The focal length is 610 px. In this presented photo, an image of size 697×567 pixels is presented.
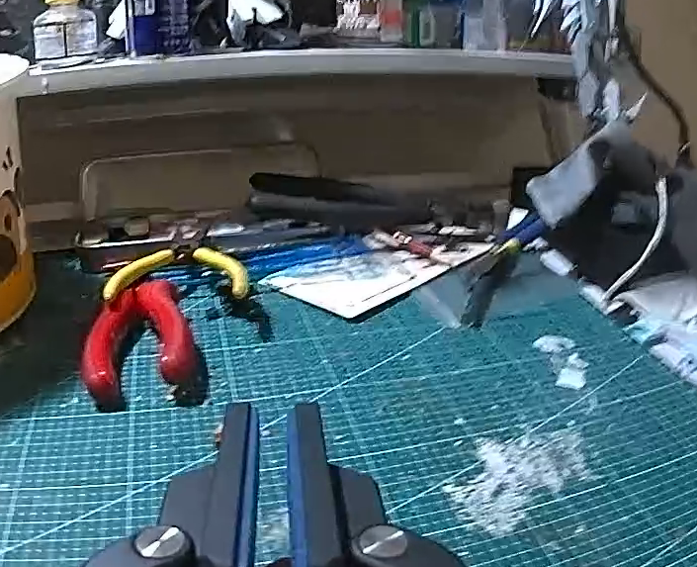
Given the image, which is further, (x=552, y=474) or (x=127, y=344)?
(x=127, y=344)

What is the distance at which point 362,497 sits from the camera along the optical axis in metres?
0.101

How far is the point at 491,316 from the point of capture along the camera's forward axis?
36.7 centimetres

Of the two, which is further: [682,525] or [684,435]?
[684,435]

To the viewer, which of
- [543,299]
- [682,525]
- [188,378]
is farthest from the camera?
[543,299]

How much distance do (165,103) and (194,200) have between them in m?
0.090

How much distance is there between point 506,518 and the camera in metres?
0.218

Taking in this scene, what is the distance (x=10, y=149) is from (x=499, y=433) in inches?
11.59

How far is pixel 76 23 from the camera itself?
14.32 inches

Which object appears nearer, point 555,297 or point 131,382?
point 131,382

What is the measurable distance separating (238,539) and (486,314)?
0.297m

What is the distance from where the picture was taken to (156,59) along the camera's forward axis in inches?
14.99

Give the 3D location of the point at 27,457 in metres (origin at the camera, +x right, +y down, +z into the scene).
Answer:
(-0.139, 0.078, 0.234)

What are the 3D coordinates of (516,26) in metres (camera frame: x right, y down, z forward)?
(0.149, -0.218, 0.480)

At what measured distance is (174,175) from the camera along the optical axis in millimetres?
484

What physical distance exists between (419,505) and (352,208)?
0.252 m

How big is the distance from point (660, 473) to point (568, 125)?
0.414 meters

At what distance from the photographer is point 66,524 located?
0.664 feet

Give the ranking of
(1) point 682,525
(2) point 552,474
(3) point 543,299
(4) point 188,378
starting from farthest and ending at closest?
(3) point 543,299
(4) point 188,378
(2) point 552,474
(1) point 682,525

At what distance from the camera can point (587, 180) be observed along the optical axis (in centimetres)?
37.8

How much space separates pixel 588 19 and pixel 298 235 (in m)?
0.277

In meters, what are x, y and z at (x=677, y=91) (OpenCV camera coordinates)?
(0.434, -0.242, 0.685)

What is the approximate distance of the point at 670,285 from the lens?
38.2 centimetres
